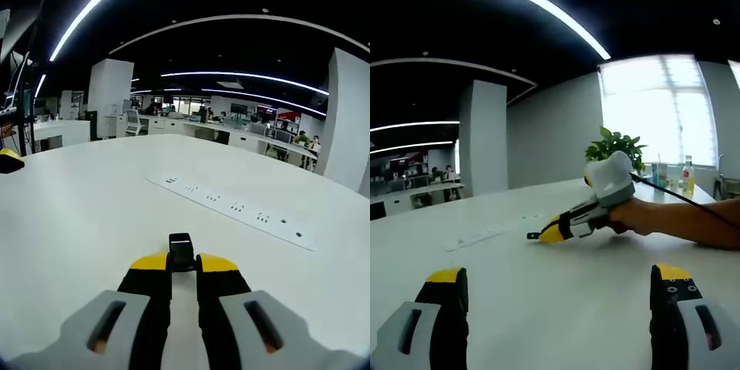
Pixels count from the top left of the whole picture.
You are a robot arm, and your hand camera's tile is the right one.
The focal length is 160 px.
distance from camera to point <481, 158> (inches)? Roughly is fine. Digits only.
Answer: 92
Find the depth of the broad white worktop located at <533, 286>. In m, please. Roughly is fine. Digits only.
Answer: 0.18
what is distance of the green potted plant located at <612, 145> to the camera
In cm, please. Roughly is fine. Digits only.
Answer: 87
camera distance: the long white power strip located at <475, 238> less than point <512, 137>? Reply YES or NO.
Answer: YES
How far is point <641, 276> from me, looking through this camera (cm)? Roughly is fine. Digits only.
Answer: 18
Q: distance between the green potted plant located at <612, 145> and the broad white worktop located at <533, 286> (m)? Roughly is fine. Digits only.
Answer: 0.85
